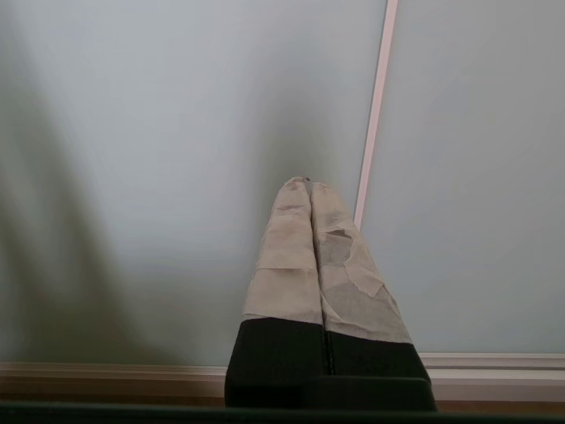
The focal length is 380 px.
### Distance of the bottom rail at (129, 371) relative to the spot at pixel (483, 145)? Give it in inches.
The spot at pixel (483, 145) and the bottom rail at (129, 371) sit about 33 in from each other.

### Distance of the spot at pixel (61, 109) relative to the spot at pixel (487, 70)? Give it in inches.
The spot at pixel (487, 70) and the spot at pixel (61, 109) sit about 25 in from each other.

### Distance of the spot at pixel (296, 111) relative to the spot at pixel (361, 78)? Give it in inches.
The spot at pixel (361, 78) and the spot at pixel (296, 111) sit about 4 in from each other.

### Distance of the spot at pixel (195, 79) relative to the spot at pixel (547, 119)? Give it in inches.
The spot at pixel (547, 119) and the spot at pixel (195, 79) sit about 21 in from each other.

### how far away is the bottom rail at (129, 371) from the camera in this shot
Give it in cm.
From where the picture was taken, the bottom rail at (129, 371) is about 83 cm away.

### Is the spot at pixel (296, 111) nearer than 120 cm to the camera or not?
Yes.

